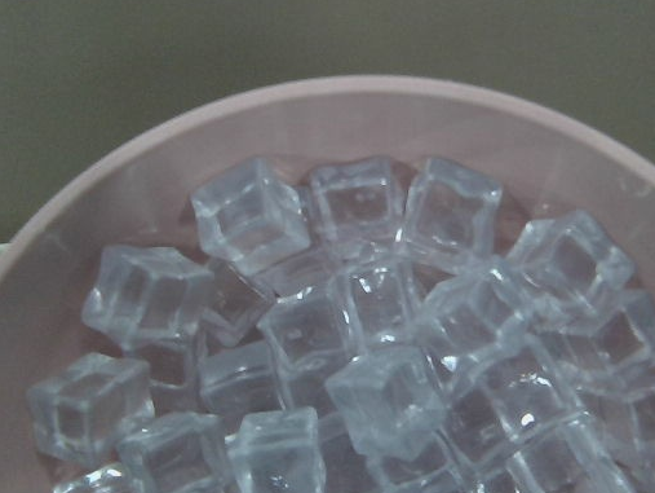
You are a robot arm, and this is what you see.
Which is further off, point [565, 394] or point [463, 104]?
point [565, 394]
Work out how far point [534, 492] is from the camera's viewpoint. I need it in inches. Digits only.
6.3
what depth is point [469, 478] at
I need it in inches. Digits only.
6.5
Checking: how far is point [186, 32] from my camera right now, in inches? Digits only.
9.1
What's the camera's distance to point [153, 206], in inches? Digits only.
5.9
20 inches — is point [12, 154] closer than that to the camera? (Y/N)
Y
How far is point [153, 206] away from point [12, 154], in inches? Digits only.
4.7
